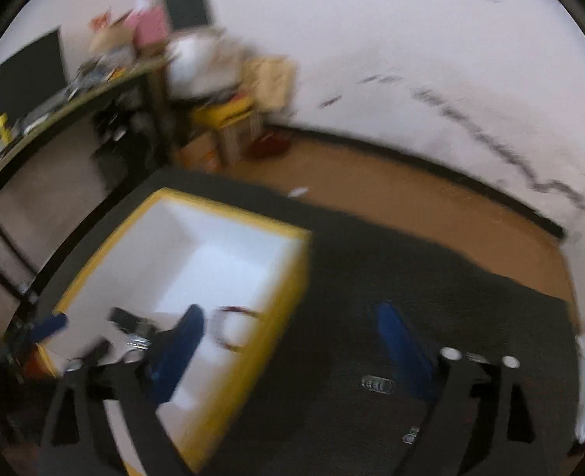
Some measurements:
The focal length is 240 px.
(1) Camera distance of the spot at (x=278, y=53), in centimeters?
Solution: 118.0 cm.
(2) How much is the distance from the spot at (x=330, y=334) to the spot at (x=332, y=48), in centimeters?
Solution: 144.8 cm.
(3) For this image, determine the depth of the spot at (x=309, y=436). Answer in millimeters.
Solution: 197 mm.
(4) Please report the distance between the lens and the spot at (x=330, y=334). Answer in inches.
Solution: 11.1 in.
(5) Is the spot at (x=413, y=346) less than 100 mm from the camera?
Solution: Yes.
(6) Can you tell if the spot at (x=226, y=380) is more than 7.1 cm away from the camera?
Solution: Yes.
